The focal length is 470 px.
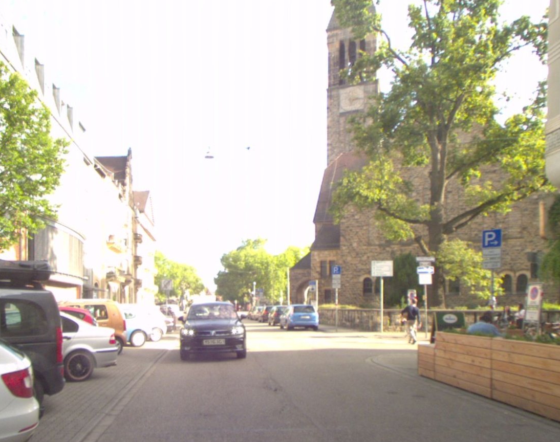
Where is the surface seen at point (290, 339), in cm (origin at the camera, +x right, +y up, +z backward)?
(36, -519, -2019)

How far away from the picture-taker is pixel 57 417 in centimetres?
600

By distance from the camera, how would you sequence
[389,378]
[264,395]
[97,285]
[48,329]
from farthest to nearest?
[97,285] > [389,378] > [264,395] > [48,329]

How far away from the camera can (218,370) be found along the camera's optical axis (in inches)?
429

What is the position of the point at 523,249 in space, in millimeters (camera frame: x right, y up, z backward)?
(18495, -2567, -40124)

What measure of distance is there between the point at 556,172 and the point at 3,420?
463 inches

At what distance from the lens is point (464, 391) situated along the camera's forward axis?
7.76 meters

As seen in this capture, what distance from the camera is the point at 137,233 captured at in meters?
71.8

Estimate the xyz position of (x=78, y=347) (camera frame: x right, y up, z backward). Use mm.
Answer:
(-3900, -2360, -8209)

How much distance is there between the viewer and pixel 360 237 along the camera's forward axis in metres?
43.6

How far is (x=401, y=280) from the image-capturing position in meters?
39.3

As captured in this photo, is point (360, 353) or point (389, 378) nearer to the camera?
point (389, 378)

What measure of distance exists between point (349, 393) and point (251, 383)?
6.72ft

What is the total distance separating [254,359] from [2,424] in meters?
9.96

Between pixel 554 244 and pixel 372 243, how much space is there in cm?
3280

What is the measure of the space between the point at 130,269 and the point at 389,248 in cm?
3500

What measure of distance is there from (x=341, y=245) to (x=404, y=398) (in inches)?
1426

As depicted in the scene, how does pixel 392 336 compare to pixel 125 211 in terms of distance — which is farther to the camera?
pixel 125 211

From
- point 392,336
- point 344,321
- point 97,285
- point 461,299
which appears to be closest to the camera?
point 392,336

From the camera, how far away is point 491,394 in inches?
276

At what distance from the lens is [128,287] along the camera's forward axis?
63.1 meters

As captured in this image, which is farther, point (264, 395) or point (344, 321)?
point (344, 321)

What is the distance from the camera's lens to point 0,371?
3.60m
